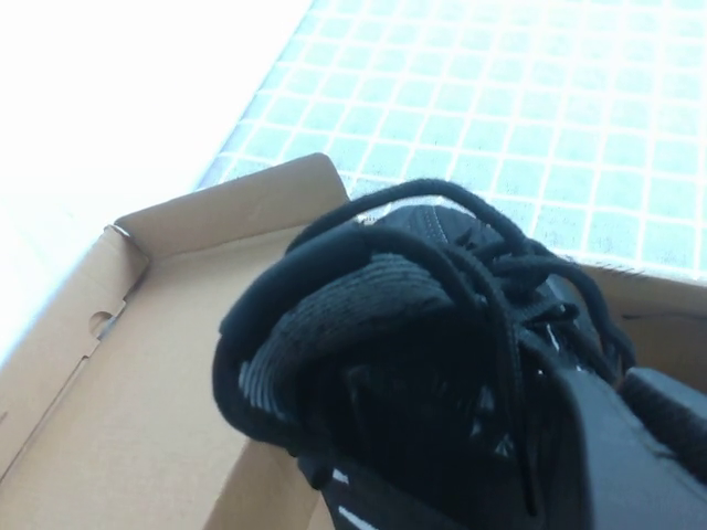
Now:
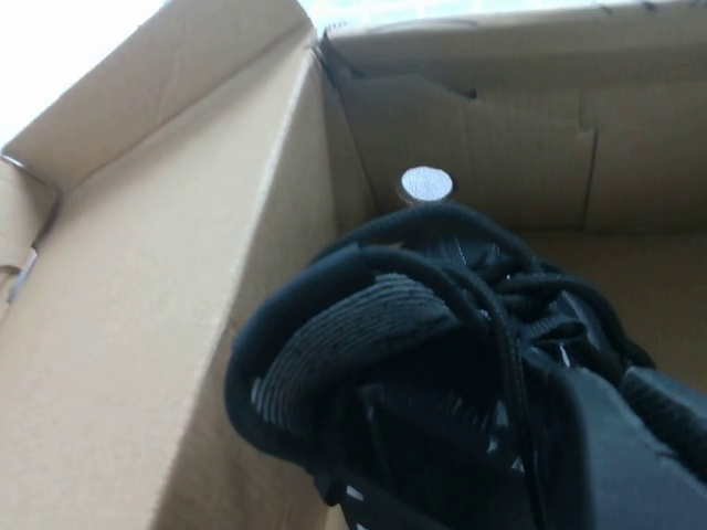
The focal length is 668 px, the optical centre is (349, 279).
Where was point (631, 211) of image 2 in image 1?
hidden
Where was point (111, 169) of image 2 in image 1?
[194, 255]
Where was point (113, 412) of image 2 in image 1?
[176, 464]
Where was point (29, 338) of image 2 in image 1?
[115, 378]
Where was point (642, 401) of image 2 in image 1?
on the gripper
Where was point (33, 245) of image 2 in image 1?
[124, 298]
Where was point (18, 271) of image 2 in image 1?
[110, 316]
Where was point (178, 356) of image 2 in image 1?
[224, 440]
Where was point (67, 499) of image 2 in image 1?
[139, 515]
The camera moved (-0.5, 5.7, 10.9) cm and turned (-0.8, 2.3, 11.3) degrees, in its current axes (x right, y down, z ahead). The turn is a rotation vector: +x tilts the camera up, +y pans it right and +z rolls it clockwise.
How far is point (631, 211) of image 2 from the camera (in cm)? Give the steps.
Same point in image 1: hidden, so can't triangulate
Estimated depth ≈ 30.9 cm
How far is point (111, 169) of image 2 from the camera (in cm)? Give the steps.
Same point in image 1: (194, 255)
Lens distortion: small
Without the rotation = (194, 255) rotated by (0.8, -2.3, -11.3) degrees = (163, 279)
Disparity in y = 279 - 169 = 110 px
Pixels from centre = 279 - 279 = 0 px
Depth = (focal length * move down - pixels from centre * move ahead) / disparity = (668 * 5.7 - 0 * 10.9) / 110 = (3807.6 - 0) / 110 = 3807.6 / 110 = 34.6 cm
